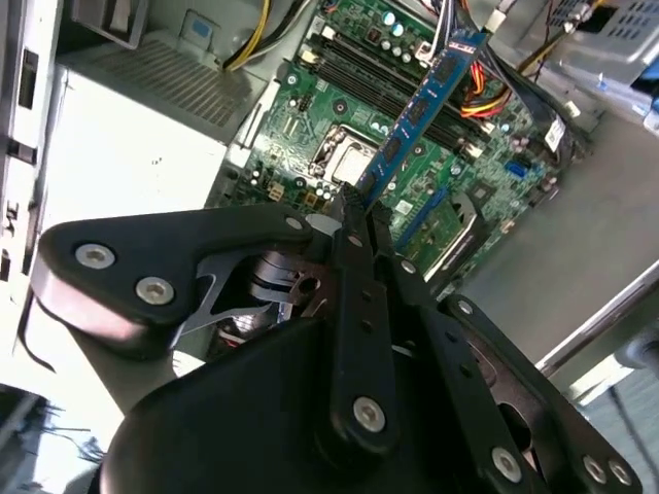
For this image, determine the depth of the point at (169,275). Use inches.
I'd say 3.0 in.

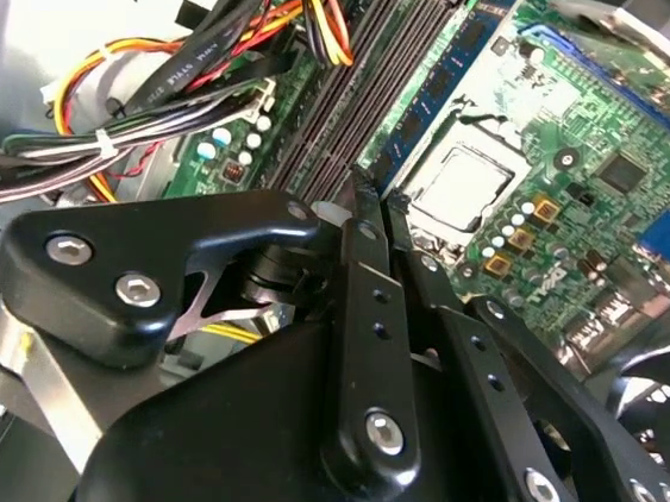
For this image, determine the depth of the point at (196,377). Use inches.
I'd say 2.7 in.

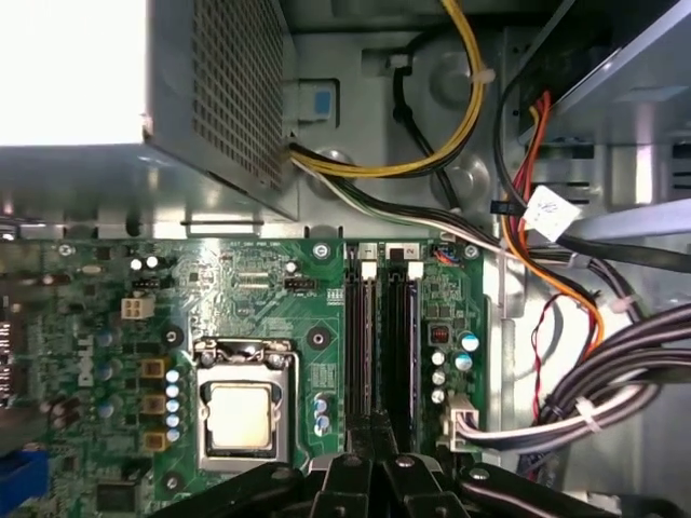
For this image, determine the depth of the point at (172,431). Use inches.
I'd say 8.2 in.

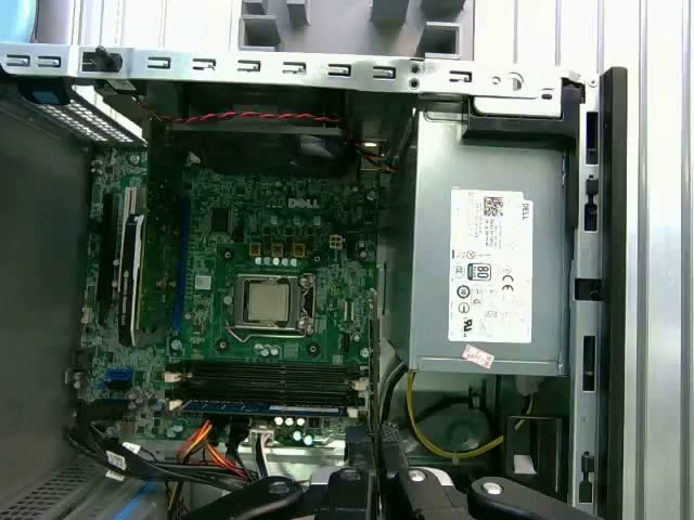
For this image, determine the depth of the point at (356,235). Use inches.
I'd say 14.2 in.

